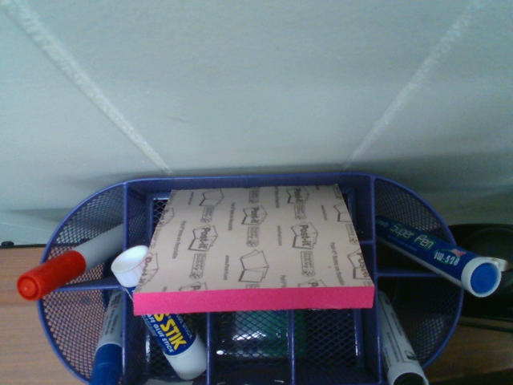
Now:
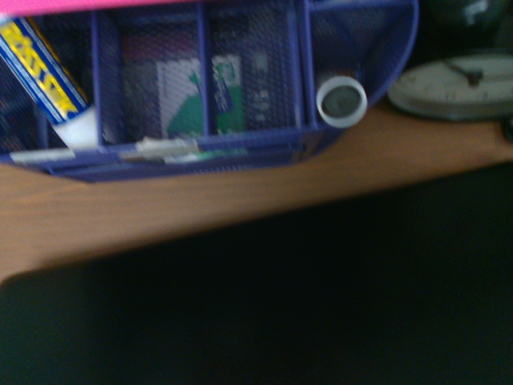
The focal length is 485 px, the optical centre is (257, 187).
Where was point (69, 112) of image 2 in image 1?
[183, 346]
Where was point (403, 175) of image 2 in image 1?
[438, 372]
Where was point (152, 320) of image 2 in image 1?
out of view
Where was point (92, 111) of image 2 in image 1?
[199, 341]
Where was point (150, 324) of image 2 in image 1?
out of view
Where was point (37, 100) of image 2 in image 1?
[160, 337]
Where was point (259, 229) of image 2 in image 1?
out of view
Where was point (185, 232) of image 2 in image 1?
out of view
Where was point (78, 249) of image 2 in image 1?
out of view
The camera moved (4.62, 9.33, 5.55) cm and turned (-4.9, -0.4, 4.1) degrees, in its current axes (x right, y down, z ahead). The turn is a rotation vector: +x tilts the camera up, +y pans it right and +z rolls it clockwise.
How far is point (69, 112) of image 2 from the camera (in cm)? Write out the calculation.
Match in image 1: (183, 346)
Lens distortion: small
With the camera's turn undone = (183, 346) rotated by (4.9, 0.4, -4.1) degrees = (198, 306)
Disparity in y = 306 - 112 = 194 px
Pixels from centre = 306 - 187 = 119 px
Depth = (focal length · move down - pixels from centre · move ahead) / disparity = (485 · 9.33 - 119 · 5.55) / 194 = (4525.05 - 660.45) / 194 = 3864.6 / 194 = 19.9 cm
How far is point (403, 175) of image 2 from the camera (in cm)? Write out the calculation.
Match in image 1: (438, 372)
Lens distortion: small
With the camera's turn undone = (438, 372) rotated by (4.9, 0.4, -4.1) degrees = (448, 313)
Disparity in y = 313 - 175 = 138 px
Pixels from centre = 313 - 187 = 126 px
Depth = (focal length · move down - pixels from centre · move ahead) / disparity = (485 · 9.33 - 126 · 5.55) / 138 = (4525.05 - 699.3) / 138 = 3825.75 / 138 = 27.7 cm
